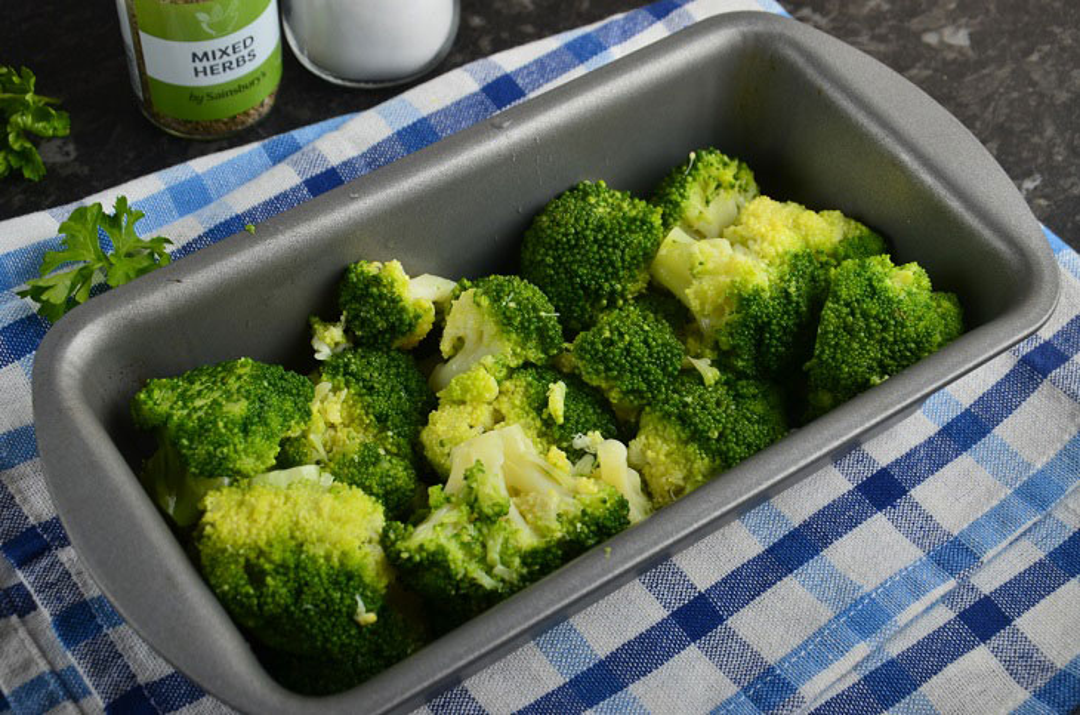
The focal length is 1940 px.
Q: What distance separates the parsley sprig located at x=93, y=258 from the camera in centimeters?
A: I'd estimate 56.7 centimeters.
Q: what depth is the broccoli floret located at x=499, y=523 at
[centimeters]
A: Roughly 49.1 centimeters from the viewpoint.
